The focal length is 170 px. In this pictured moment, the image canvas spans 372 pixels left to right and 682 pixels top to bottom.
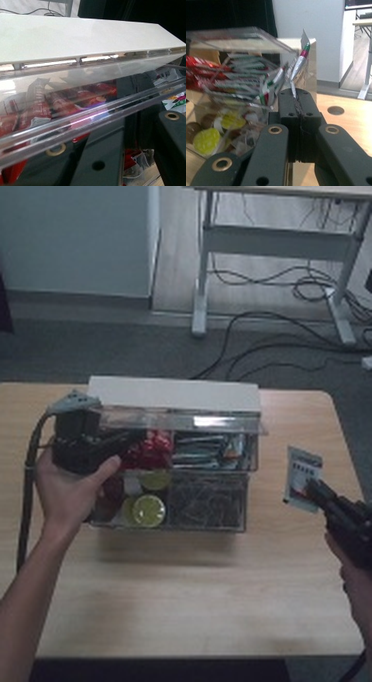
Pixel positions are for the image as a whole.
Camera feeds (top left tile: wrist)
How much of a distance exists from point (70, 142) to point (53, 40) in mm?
107

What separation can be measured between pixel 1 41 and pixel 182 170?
5.36 inches

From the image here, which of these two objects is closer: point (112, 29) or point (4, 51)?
point (4, 51)

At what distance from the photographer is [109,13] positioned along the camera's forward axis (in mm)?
1307

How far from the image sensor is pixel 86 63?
0.494 feet

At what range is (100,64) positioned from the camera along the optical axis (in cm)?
16.3

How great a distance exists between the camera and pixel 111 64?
168mm

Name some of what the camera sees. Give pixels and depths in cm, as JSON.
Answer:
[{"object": "white hinge strip", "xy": [53, 38], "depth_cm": 15.0}]

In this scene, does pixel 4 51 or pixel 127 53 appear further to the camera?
pixel 127 53

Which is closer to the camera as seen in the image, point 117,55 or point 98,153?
point 98,153

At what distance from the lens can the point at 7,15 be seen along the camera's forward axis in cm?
15.5

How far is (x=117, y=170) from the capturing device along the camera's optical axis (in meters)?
0.048

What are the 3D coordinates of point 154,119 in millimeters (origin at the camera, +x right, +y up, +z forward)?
(28, -12, 73)

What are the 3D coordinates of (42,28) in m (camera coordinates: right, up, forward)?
(-0.043, 0.056, 0.155)

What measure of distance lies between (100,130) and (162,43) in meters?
0.181

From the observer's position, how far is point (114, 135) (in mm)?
63

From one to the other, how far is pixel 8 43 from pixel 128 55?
10.8 centimetres

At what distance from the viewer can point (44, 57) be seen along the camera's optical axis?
12.9 cm
